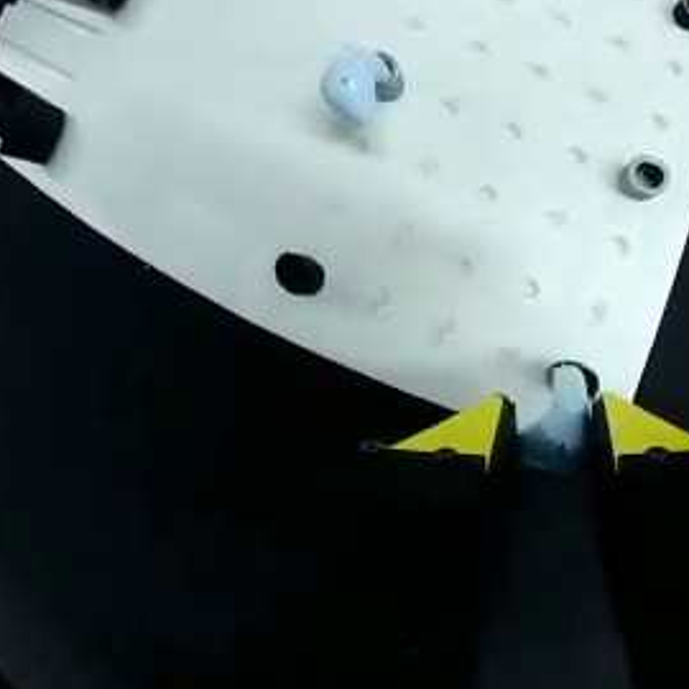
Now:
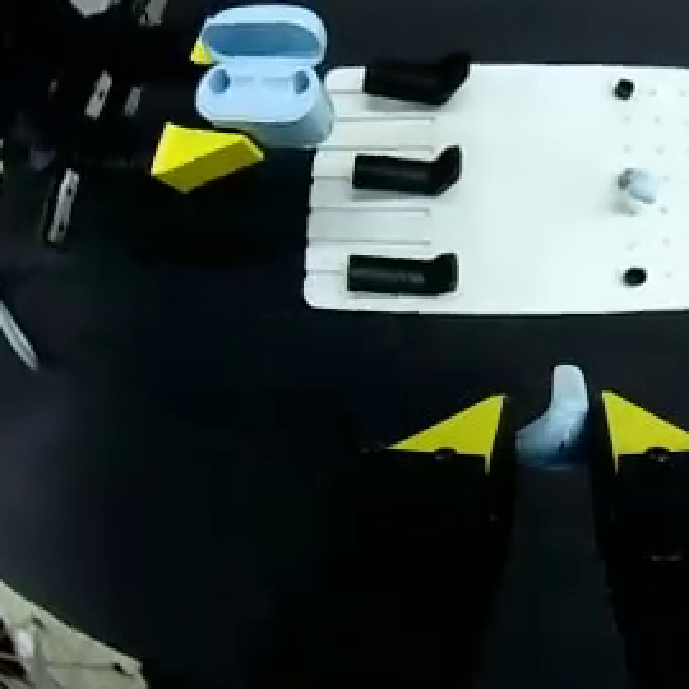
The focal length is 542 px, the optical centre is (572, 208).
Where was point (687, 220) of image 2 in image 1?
[465, 207]
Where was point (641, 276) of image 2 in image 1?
[313, 281]
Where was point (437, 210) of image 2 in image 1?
[107, 35]
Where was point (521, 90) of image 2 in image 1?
out of view
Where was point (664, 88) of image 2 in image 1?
out of view
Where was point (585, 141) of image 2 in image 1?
out of view
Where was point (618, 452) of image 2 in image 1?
on the gripper
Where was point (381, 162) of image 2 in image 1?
out of view
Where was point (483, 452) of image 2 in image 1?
on the gripper
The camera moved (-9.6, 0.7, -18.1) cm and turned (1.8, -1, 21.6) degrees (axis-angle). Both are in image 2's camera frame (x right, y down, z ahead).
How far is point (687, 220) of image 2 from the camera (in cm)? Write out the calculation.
In image 1: (465, 207)
Lens distortion: small
Corrected for the turn = (465, 207) rotated by (-1.8, 1, -21.6) degrees = (485, 261)
Shift in x = 485 - 687 = -202 px
Pixels from centre = 485 - 572 = -87 px
Depth = (focal length * move right - pixels from centre * move ahead) / shift = (542 * (-9.6) - (-87) * (-18.1)) / (-202) = (-5203.2 - 1574.7) / (-202) = -6777.9 / (-202) = 33.6 cm
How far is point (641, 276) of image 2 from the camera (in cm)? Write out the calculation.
In image 1: (313, 281)
Lens distortion: too large to triangulate
Depth by eye ~ 31.6 cm
